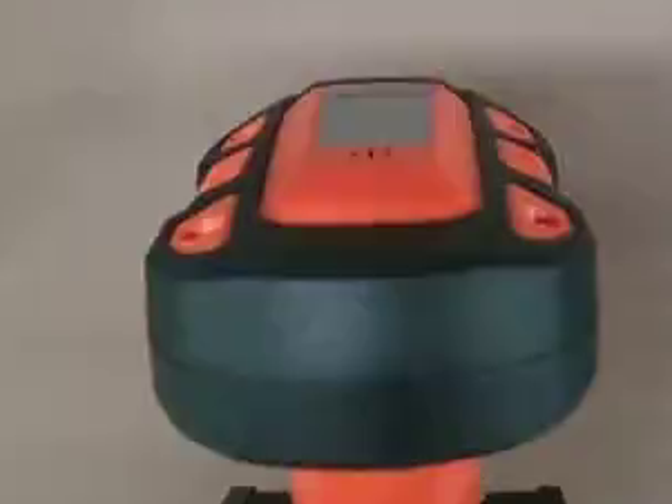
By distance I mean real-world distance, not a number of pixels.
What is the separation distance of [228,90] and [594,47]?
0.125 metres

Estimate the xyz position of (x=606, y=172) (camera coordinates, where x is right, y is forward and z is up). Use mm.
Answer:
(94, 291, 28)

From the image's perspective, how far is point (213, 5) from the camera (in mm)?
295

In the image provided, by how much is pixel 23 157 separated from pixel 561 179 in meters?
0.193

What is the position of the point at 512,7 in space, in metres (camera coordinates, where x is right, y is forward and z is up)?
(0.058, 0.278, 0.080)

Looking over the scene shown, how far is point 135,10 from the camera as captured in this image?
0.301 m

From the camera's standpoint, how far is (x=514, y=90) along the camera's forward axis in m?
0.287

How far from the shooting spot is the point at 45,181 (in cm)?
32.9

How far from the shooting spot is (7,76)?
0.317 metres

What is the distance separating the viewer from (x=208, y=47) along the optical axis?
11.85 inches

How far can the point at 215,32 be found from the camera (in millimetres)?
299

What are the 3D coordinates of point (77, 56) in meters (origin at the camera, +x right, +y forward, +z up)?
(-0.088, 0.310, 0.067)

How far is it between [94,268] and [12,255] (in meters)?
0.032

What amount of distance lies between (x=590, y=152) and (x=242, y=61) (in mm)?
123

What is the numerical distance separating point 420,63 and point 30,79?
0.136 metres

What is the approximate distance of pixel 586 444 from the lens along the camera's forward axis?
330 mm

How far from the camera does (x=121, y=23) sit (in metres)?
0.303

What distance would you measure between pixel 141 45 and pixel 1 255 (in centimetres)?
10.1
